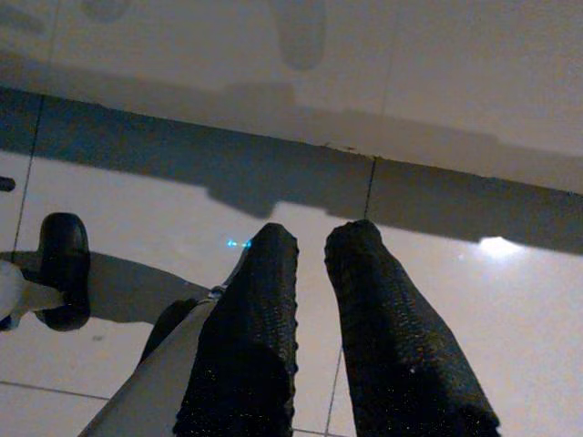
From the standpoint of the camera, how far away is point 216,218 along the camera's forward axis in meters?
0.605

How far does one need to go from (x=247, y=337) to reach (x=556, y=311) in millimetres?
719

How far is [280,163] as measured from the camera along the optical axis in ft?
1.983

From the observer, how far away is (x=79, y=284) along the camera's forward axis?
1.923 feet

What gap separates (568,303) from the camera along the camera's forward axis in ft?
1.986

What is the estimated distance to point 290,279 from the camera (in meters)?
0.080

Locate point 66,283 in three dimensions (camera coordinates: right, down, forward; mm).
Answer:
(-349, 106, 573)

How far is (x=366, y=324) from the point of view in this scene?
0.220 feet

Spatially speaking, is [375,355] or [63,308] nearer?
[375,355]

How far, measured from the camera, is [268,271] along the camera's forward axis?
0.077 m

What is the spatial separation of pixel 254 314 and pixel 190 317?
0.199m

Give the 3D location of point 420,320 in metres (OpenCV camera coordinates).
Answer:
(0.023, 0.018, 0.064)

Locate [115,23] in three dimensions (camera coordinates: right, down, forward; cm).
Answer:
(-13.3, -14.7, 27.9)

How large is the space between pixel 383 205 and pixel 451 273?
0.159 meters

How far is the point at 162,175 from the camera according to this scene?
1.991 ft

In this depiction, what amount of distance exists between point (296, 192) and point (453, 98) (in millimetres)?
343

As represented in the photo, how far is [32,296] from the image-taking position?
483 mm

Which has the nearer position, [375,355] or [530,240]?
[375,355]

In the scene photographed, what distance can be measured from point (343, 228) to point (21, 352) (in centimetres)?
72.4

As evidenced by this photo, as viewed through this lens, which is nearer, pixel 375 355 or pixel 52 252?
pixel 375 355

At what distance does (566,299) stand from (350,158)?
42.9 centimetres
